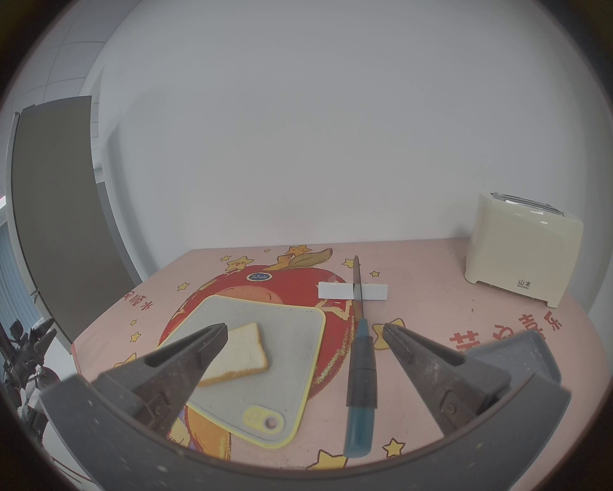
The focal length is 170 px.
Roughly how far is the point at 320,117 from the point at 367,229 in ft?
1.055

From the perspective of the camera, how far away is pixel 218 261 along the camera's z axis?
482 mm

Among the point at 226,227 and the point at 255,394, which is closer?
the point at 255,394

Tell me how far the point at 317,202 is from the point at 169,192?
60.3 cm

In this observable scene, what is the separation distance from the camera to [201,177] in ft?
1.582

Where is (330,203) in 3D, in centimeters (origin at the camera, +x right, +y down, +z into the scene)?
(6.7, -11.4, 43.9)

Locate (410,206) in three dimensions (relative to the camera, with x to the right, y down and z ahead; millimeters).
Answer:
(278, -103, 391)

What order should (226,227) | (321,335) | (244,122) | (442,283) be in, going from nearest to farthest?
(321,335), (442,283), (244,122), (226,227)

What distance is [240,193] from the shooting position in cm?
48.0

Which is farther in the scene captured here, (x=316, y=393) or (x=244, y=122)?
(x=244, y=122)

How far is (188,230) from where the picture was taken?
1.946 ft

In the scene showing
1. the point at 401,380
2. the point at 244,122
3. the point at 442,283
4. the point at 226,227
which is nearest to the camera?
the point at 401,380

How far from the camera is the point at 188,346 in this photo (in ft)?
0.198

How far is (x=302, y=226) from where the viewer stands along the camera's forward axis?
0.484 meters

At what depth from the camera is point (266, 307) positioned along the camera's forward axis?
27.8 cm

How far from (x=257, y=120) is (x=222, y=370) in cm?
54.3

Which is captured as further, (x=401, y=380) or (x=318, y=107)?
(x=318, y=107)

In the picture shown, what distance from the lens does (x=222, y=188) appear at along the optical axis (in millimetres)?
486

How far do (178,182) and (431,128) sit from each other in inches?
32.57

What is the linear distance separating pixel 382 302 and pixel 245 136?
52.6cm

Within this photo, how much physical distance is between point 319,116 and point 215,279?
19.29 inches

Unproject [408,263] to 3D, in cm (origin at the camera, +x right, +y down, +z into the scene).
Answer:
(22.7, 3.9, 33.0)

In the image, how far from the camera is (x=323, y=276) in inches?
13.42
